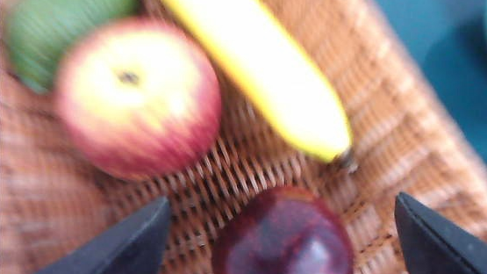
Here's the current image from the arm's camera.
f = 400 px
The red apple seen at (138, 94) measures 0.066 metres across.
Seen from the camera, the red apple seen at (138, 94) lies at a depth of 0.164 metres.
